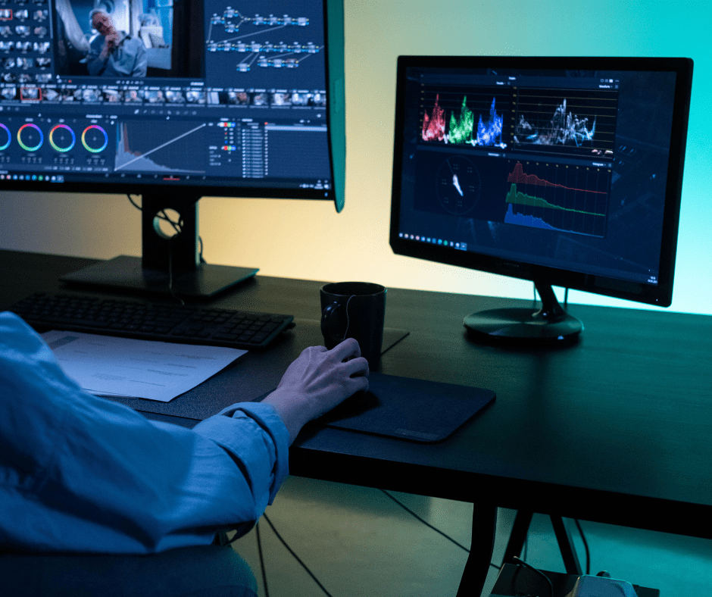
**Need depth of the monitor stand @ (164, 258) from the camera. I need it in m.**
About 2.01 m.

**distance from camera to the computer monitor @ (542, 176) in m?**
Roughly 1.66 m from the viewpoint.

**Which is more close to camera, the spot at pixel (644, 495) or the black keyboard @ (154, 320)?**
It looks like the spot at pixel (644, 495) is nearer.

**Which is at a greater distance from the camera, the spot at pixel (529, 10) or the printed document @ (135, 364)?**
The spot at pixel (529, 10), by depth.

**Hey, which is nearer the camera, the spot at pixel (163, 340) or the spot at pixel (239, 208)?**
The spot at pixel (163, 340) is the nearer one.

